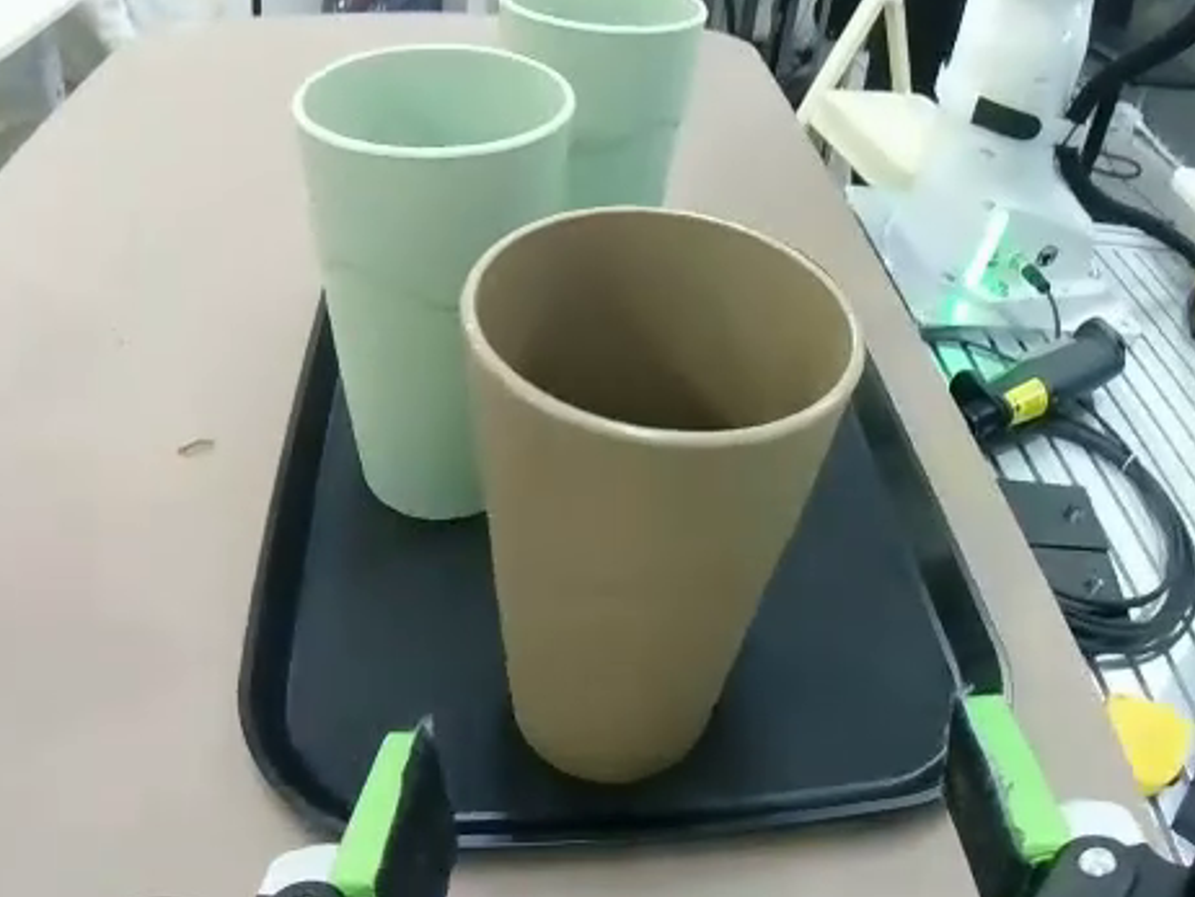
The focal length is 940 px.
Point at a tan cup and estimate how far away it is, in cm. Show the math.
Pixel: (663, 363)
Edges: (645, 211), (711, 708)
Span in pixels = √((711 - 645)² + (708 - 211)²) = 501 px
Real span ≈ 13.7 cm
Distance = focal length × real span / span in pixels = 940 × 13.7 / 501 = 25.7 cm
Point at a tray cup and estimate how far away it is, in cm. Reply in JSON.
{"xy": [394, 117], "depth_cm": 29.8}
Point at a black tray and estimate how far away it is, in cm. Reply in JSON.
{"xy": [371, 626], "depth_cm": 30.5}
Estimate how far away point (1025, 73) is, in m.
0.69
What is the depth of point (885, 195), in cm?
91.8
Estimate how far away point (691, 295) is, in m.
0.24
